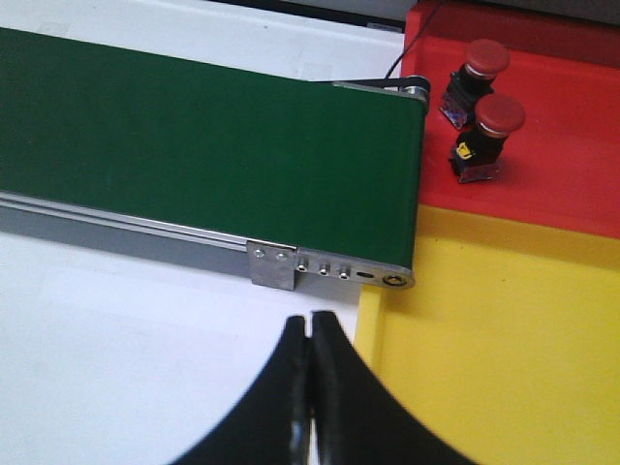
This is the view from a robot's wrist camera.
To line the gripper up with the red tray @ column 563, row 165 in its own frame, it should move 9.1 inches to the right and 1.4 inches down.
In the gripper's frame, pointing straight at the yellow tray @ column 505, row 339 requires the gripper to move down.
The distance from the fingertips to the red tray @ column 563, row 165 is 16.3 inches.
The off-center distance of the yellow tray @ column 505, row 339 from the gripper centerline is 5.7 inches to the right.
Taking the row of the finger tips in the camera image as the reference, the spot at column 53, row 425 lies below it.
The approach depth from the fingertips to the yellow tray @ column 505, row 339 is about 8.3 inches.
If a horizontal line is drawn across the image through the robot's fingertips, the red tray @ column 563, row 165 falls above it.
